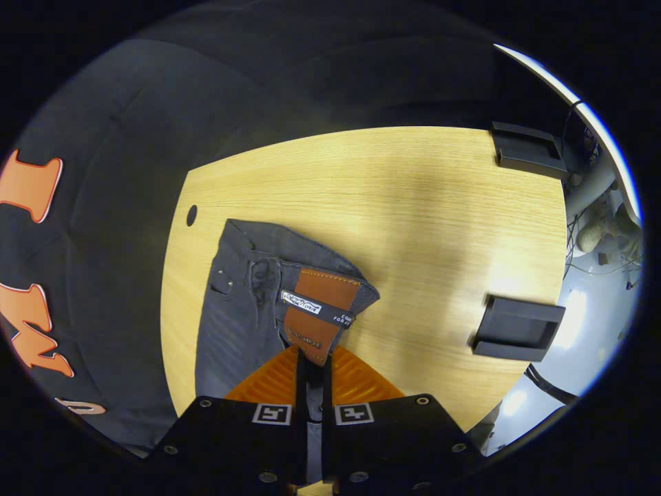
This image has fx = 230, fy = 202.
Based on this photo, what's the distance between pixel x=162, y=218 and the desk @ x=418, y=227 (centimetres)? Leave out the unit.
62.1
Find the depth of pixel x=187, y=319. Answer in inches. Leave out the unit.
15.6
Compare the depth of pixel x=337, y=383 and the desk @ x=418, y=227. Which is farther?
desk @ x=418, y=227
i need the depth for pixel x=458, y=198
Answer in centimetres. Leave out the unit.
17.6
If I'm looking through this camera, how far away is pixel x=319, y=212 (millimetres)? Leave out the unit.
256
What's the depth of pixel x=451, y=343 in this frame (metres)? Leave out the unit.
0.155
